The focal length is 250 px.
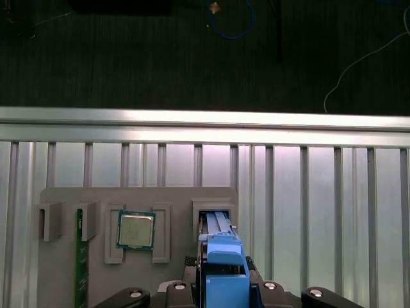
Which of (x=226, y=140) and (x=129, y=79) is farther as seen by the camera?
(x=129, y=79)

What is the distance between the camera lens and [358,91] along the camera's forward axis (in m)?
1.14

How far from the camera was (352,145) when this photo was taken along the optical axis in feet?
0.95

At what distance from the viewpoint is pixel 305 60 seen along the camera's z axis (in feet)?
3.72

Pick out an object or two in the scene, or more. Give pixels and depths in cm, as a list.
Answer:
- grey holder (174,199): 26.9 cm
- disk (221,257): 12.5 cm
- square chip (135,230): 25.3 cm
- green memory stick (81,257): 24.5 cm

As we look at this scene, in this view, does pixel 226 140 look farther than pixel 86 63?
No

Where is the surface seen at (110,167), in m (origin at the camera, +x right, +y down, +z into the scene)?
(-0.103, 0.012, 0.274)

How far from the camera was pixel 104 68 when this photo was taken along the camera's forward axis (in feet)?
3.59

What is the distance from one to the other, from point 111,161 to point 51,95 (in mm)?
1017

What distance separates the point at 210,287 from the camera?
115mm

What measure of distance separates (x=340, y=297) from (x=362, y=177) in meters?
0.23

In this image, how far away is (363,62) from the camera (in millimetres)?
1153

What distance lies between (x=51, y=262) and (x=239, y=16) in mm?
1182

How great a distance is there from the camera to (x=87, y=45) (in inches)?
43.16

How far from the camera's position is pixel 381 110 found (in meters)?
1.15

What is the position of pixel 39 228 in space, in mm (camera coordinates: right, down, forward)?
(-158, 69, 239)

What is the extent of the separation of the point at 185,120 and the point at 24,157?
0.18 metres

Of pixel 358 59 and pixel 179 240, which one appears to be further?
pixel 358 59
